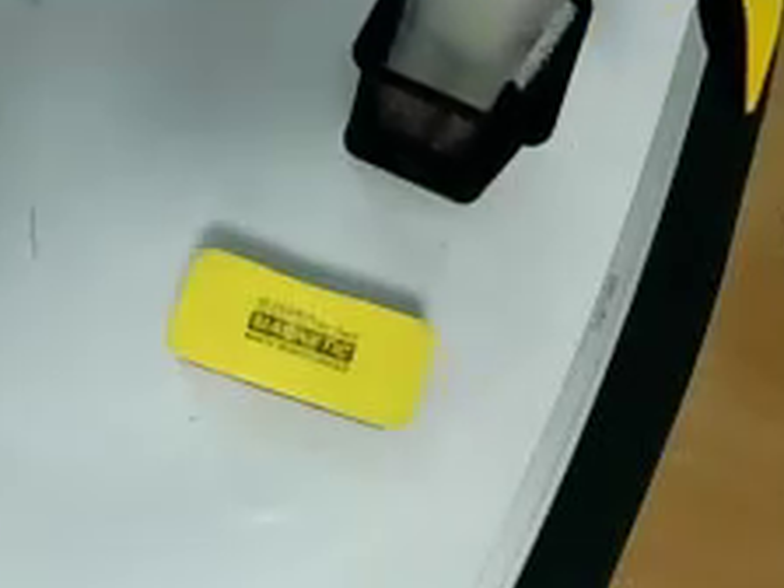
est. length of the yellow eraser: 10.6 cm
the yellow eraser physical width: 4.7 cm
